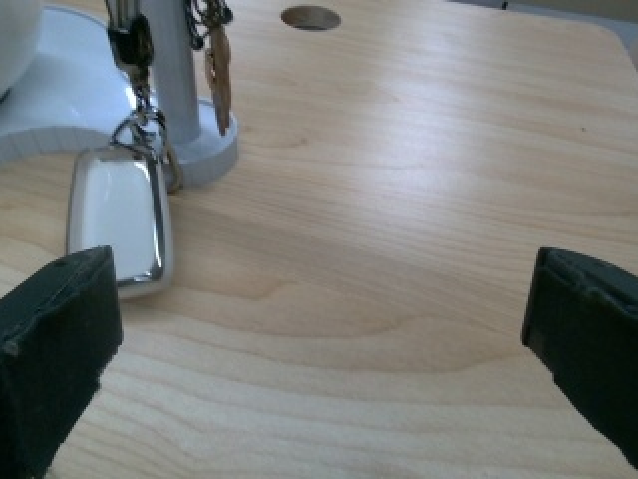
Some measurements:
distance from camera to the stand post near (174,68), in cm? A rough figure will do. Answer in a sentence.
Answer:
The camera sees the stand post near (174,68) at a depth of 19 cm.
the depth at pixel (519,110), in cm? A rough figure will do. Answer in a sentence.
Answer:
Pixel (519,110) appears at a camera distance of 29 cm.
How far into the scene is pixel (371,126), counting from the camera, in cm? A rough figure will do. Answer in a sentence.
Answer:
Pixel (371,126) is at a depth of 26 cm.
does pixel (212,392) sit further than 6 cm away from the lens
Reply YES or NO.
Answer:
YES.
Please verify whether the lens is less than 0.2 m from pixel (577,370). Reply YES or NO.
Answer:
YES.
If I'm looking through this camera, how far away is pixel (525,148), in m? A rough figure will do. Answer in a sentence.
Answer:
The camera is separated from pixel (525,148) by 0.26 m.
